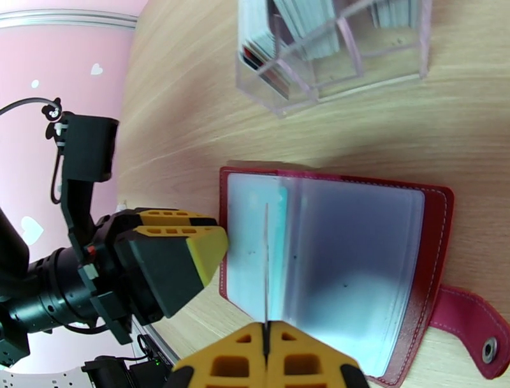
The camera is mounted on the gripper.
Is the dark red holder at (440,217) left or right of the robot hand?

Right

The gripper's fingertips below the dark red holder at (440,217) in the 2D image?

Yes

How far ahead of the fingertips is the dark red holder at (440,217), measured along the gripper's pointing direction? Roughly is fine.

About 18 mm

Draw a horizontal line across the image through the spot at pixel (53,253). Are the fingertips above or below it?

Below

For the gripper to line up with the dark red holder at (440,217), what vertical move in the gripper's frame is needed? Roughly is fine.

38 mm up

